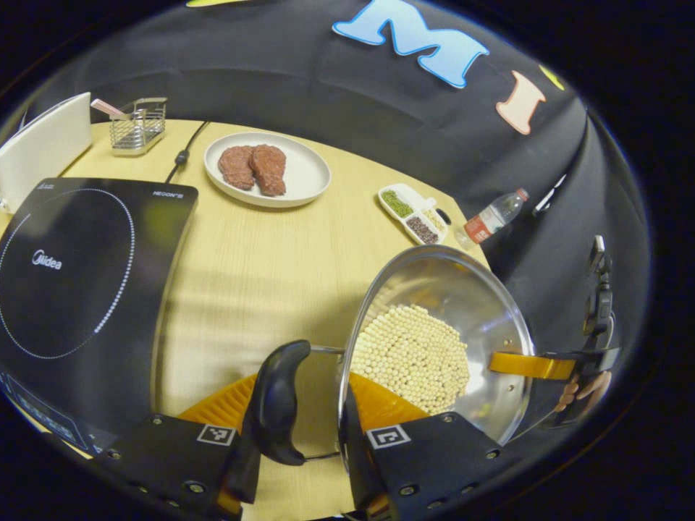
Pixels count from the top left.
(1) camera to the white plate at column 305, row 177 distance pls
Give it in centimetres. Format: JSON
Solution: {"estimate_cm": 38.4}
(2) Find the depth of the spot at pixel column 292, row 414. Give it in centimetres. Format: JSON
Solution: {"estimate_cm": 8.3}
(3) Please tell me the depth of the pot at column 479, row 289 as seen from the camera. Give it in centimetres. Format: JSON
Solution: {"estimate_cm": 25.1}
